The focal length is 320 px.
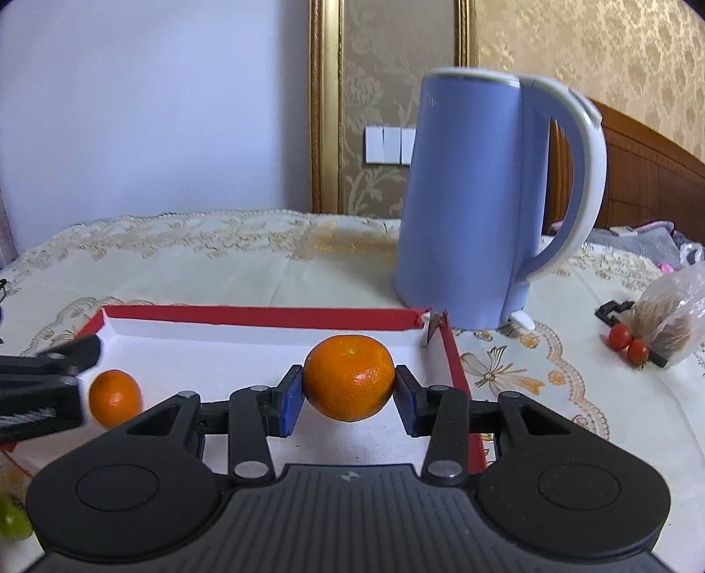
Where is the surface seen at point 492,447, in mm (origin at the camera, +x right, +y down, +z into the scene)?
(95, 101, 185)

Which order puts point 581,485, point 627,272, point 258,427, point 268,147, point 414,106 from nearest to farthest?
1. point 581,485
2. point 258,427
3. point 627,272
4. point 414,106
5. point 268,147

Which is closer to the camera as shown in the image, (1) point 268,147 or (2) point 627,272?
(2) point 627,272

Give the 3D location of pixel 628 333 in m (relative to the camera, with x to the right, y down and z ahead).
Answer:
(0.288, 0.040, 0.245)

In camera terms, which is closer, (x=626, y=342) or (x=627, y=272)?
(x=626, y=342)

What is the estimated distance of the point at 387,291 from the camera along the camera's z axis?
353mm

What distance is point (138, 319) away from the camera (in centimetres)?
26.7

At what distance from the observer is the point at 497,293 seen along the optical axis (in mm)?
275

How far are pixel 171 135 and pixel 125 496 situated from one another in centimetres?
95.2

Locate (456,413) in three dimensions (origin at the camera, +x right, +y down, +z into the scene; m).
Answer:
(0.029, 0.032, 0.080)

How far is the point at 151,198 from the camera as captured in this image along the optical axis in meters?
0.816

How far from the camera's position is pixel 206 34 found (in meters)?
0.608

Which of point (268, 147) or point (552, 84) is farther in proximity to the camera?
point (268, 147)

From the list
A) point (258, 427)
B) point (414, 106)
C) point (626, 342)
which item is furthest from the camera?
point (414, 106)

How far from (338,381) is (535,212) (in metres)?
0.220

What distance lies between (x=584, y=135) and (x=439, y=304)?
0.194m

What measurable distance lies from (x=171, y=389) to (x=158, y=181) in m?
0.807

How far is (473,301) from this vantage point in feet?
0.922

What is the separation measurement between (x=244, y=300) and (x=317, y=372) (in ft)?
0.745

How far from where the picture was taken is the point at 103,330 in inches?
10.16

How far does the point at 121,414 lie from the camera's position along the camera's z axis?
175 millimetres

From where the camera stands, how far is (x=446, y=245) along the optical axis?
0.269 metres

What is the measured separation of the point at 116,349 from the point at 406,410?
283 millimetres
